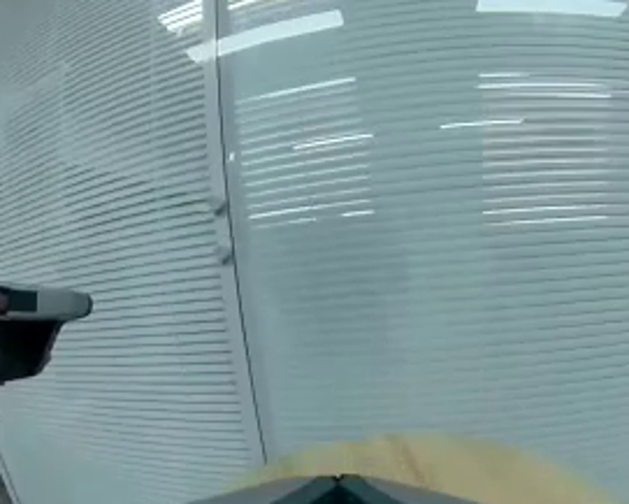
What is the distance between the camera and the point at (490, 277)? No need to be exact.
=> 0.58 meters.
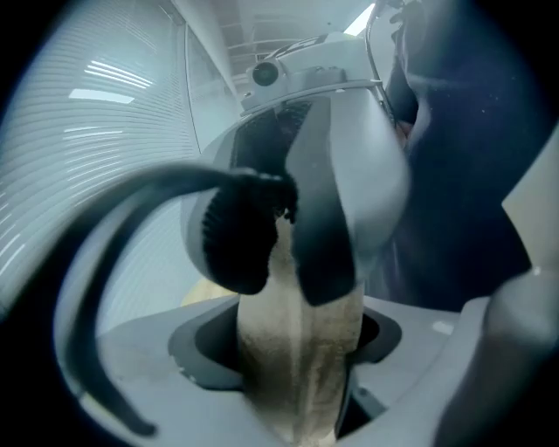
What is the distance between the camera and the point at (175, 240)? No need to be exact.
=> 0.47 meters.
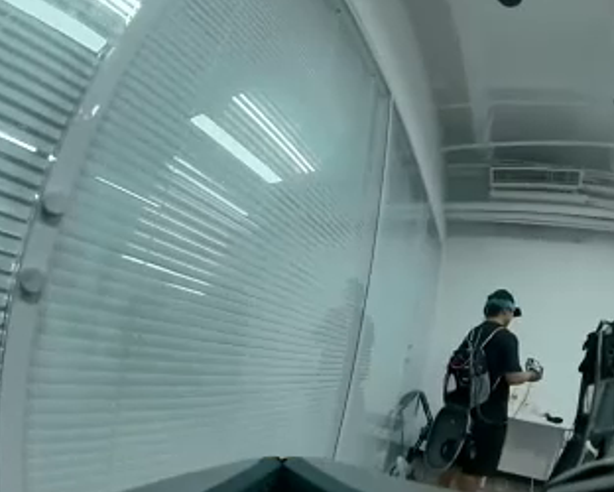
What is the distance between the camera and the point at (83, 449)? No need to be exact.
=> 0.30 meters.
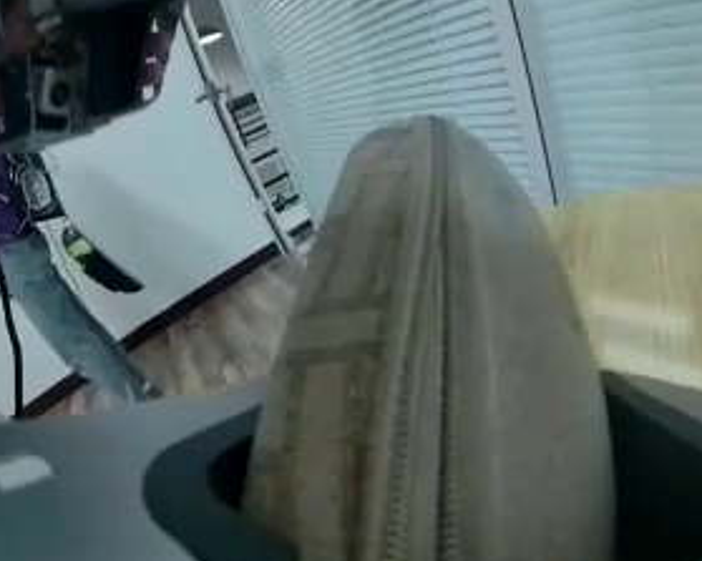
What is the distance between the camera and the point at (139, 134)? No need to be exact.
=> 2.11 meters.
